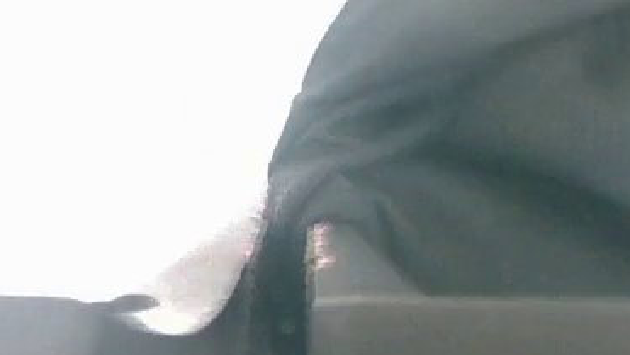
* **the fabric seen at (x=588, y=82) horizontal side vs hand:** right
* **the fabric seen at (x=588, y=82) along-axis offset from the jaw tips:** 4 cm
